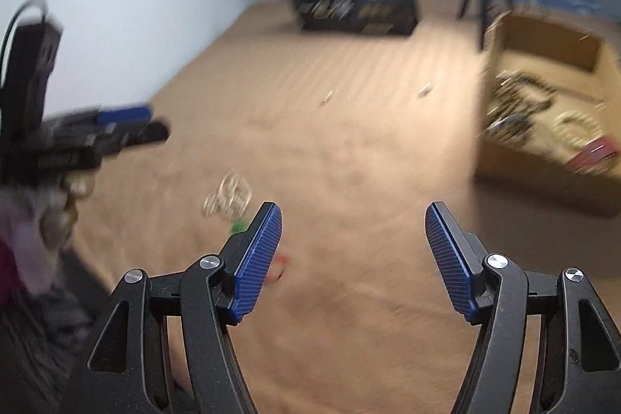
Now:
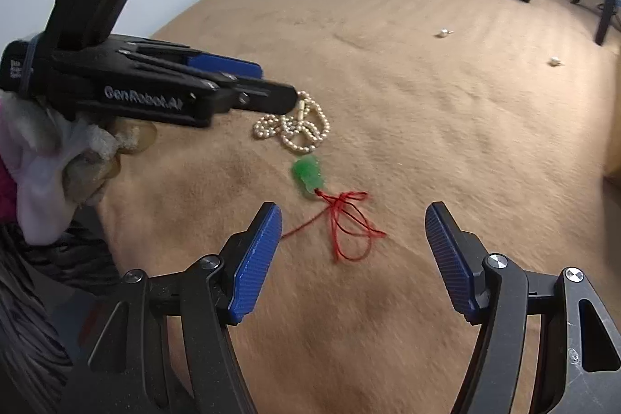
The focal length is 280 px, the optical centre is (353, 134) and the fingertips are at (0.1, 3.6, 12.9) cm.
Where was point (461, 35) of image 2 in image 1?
[341, 96]
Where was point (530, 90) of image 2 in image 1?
[399, 125]
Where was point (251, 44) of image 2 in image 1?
[189, 141]
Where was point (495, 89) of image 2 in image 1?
[367, 135]
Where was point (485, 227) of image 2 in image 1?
[361, 243]
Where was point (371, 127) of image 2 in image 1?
[276, 190]
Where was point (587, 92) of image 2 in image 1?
[456, 108]
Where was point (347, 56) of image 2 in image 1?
[257, 138]
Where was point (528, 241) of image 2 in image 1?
[399, 245]
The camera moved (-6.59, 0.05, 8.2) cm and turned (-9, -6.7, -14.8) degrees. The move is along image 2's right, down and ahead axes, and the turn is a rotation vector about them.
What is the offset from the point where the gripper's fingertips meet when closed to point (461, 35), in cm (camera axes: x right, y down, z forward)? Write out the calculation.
Same point in image 1: (341, 96)
Lens distortion: too large to triangulate
Depth by eye ≈ 26.7 cm
Right of the camera ≈ 11.4 cm
Down from the camera ≈ -10.4 cm
From the fingertips = (right, down, depth) - fingertips = (11.4, -10.4, 26.7) - (0.1, 3.6, 12.9) = (11.3, -14.0, 13.8) cm
If I closed now, would that point be between the fingertips? no
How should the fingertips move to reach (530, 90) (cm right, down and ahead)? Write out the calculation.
Same point in image 1: (399, 125)
Lens distortion: too large to triangulate
Depth by eye ≈ 21.1 cm
Right of the camera ≈ 15.7 cm
Down from the camera ≈ -3.9 cm
From the fingertips = (right, down, depth) - fingertips = (15.7, -3.9, 21.1) - (0.1, 3.6, 12.9) = (15.6, -7.5, 8.2) cm
If I closed now, would that point be between the fingertips? no
